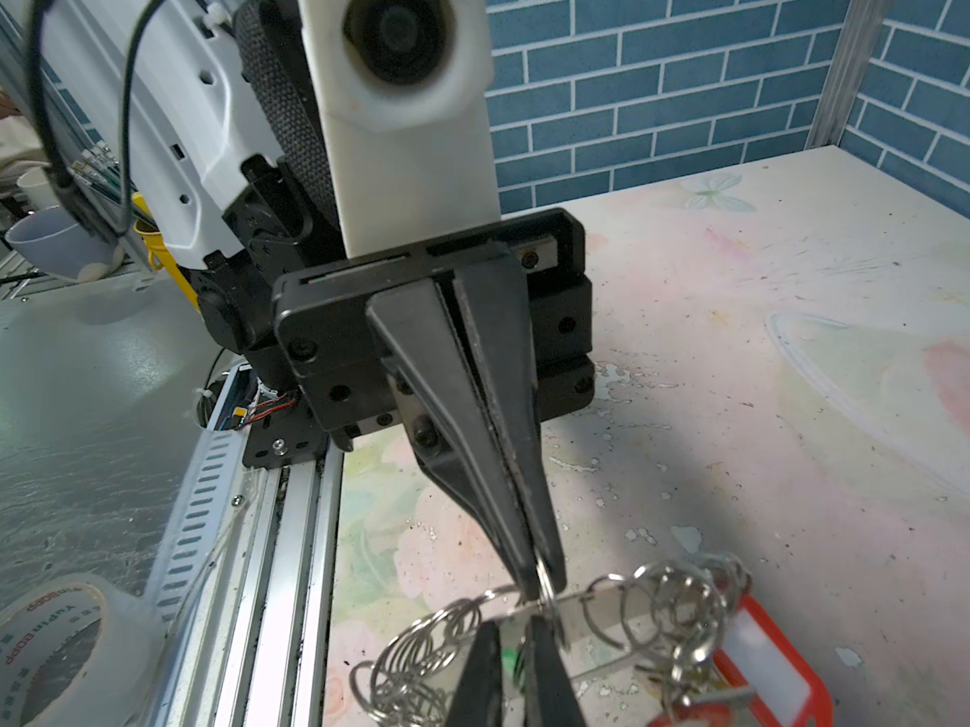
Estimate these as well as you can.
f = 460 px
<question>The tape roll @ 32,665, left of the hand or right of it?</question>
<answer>Left.</answer>
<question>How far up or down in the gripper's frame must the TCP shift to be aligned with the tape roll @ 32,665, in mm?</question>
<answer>198 millimetres down.</answer>
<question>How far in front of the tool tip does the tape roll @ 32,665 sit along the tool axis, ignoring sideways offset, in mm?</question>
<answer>127 millimetres.</answer>
